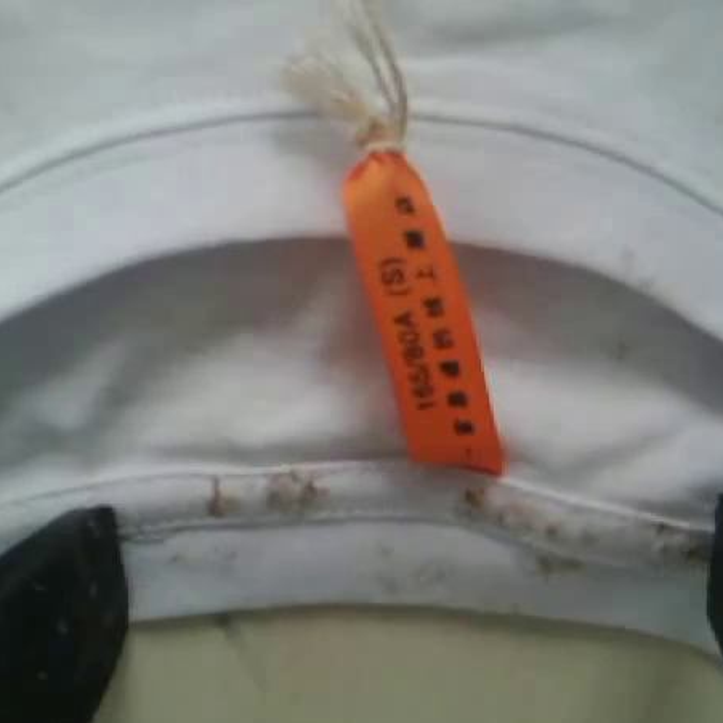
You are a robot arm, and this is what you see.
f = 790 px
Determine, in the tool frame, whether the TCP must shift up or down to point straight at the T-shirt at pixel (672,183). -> up
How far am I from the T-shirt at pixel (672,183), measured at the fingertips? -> 2.8 inches
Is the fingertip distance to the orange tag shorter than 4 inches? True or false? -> true
